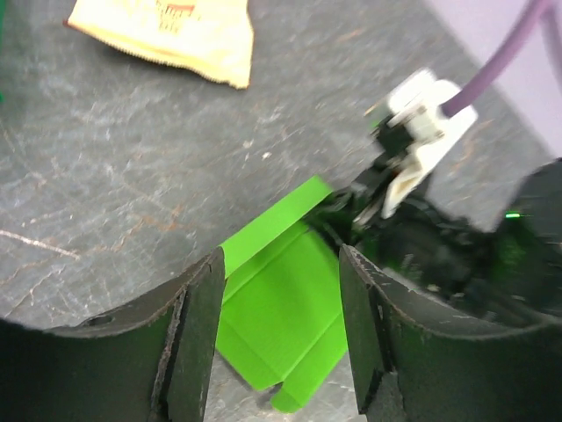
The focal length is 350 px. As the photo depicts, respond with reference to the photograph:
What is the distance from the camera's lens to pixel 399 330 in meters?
0.073

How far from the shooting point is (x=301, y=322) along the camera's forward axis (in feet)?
1.004

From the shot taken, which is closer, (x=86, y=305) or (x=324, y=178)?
(x=86, y=305)

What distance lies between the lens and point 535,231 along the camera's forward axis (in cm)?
14.2

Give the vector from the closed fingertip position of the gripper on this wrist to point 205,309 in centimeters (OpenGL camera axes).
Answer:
(-2.4, -1.3, 3.7)

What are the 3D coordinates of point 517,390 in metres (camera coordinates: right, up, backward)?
(0.028, -0.022, -0.042)

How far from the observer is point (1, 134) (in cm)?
31.1

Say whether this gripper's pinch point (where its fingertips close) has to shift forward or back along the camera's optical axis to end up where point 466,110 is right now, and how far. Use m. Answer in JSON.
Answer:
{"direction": "forward", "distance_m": 0.038}

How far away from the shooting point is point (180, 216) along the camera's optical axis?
326 mm

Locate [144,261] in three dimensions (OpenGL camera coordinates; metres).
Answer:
(-0.123, -0.043, -0.297)

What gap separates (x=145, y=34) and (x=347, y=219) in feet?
0.978

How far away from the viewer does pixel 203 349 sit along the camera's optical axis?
110 millimetres

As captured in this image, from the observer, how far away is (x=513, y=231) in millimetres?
157

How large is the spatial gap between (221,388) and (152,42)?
0.350 meters

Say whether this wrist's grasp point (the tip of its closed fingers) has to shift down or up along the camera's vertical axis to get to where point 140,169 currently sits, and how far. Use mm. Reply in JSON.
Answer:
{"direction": "up", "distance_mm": 61}

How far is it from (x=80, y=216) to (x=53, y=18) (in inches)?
10.15

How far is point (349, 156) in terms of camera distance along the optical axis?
0.428 m

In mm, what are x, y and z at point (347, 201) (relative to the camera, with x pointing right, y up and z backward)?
(44, 7, -249)

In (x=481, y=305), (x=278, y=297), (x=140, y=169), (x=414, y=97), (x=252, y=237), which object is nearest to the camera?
(x=414, y=97)

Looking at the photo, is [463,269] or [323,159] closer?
[463,269]

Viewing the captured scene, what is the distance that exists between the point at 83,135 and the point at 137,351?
0.336 meters

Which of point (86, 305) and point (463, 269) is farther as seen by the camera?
point (86, 305)

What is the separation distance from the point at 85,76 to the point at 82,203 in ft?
0.511

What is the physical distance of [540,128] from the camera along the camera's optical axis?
59.9 cm

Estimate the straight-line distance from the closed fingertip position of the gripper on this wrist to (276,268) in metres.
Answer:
0.179

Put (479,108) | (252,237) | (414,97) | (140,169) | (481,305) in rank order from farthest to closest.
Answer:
(479,108) → (140,169) → (252,237) → (481,305) → (414,97)

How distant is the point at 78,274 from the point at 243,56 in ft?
0.987
